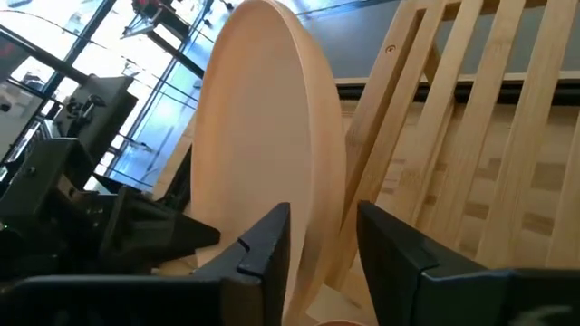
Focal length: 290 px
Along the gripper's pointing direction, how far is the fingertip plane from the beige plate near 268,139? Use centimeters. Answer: 10.3 cm
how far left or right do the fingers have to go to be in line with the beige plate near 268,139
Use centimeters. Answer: Left: 3.0 cm
